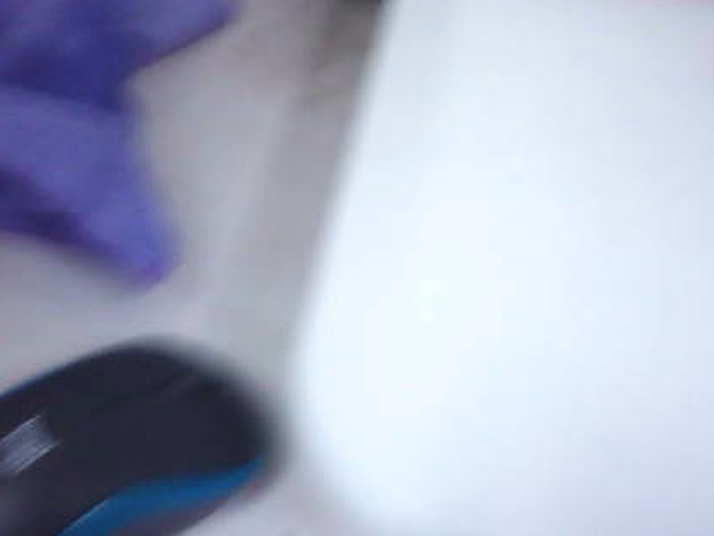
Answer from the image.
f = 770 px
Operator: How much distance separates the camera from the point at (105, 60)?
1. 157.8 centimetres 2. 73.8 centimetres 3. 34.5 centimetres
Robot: 3
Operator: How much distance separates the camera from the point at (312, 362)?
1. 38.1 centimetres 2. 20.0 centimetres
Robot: 2
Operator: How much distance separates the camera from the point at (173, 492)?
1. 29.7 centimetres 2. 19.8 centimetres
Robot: 2
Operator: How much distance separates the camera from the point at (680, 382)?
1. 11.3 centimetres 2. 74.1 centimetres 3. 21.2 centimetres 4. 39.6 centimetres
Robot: 3
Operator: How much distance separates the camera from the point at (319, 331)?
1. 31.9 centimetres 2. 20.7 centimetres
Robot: 2
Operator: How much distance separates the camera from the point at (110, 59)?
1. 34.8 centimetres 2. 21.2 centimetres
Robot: 1
